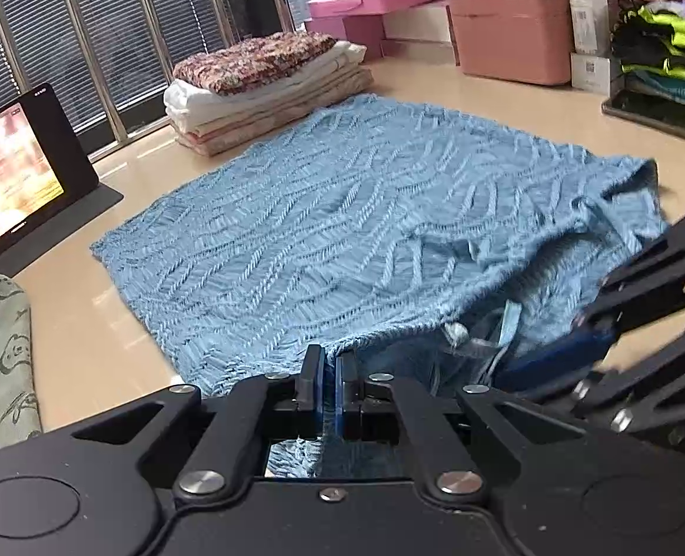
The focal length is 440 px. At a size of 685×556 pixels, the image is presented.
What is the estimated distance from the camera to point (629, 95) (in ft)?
1.327

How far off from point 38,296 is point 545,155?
1.649 feet

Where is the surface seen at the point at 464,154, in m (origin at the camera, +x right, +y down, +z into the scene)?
(0.112, -0.112, 0.379)

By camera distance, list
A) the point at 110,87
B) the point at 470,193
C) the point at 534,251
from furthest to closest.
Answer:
the point at 110,87, the point at 470,193, the point at 534,251

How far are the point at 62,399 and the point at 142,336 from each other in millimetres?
78

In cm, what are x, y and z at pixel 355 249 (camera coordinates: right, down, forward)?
(0.9, -2.0, 30.4)

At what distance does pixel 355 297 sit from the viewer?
268mm

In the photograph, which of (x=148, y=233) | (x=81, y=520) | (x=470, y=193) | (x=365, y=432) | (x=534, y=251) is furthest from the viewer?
(x=148, y=233)

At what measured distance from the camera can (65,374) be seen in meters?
0.273

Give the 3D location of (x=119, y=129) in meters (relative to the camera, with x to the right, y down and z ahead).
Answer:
(-0.409, -0.266, 0.695)

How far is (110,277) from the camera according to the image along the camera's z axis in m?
0.364

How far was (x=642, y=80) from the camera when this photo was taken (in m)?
0.394

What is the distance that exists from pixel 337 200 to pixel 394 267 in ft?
0.340

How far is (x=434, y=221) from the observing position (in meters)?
0.304

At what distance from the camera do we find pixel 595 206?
0.835 feet

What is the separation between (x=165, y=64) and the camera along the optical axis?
0.688 m

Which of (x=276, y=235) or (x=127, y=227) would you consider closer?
(x=276, y=235)

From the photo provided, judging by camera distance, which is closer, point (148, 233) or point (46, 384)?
point (46, 384)

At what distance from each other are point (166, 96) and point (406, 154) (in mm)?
397

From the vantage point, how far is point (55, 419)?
23.8 centimetres

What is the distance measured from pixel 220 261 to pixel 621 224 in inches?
11.39

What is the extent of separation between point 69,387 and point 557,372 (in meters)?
0.299
